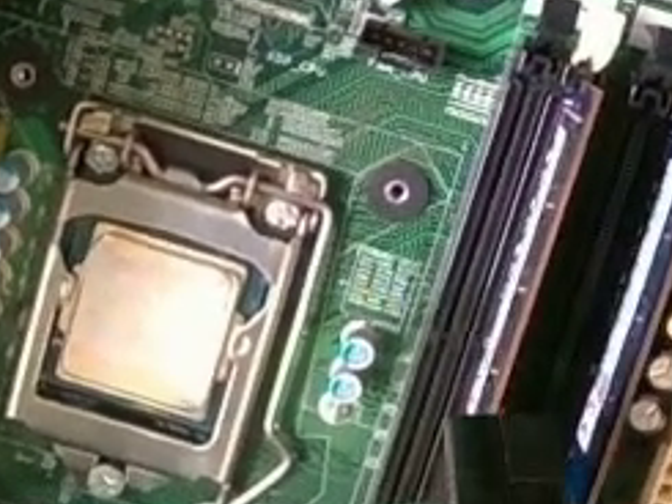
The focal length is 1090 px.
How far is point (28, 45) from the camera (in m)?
0.207
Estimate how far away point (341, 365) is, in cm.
21.1
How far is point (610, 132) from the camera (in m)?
0.192
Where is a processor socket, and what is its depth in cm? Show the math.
Location: (187, 250)
Endpoints: (139, 464), (212, 138)
Size in the image = √((212 - 139)² + (464 - 138)²) = 334 px
Physical size ≈ 6.6 cm
Depth = focal length × physical size / size in the image = 1090 × 6.6 / 334 = 21.5 cm
